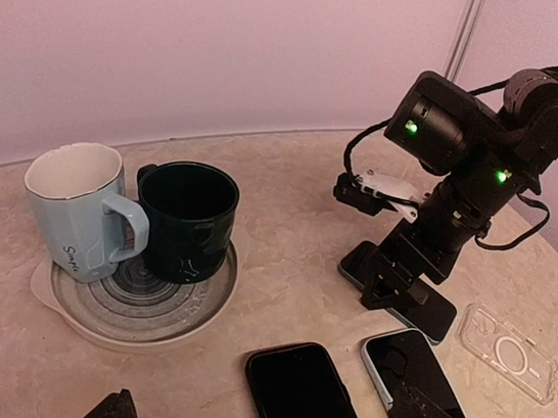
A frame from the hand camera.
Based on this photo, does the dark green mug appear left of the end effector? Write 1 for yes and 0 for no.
1

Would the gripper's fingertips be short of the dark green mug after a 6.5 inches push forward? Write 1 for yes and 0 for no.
1

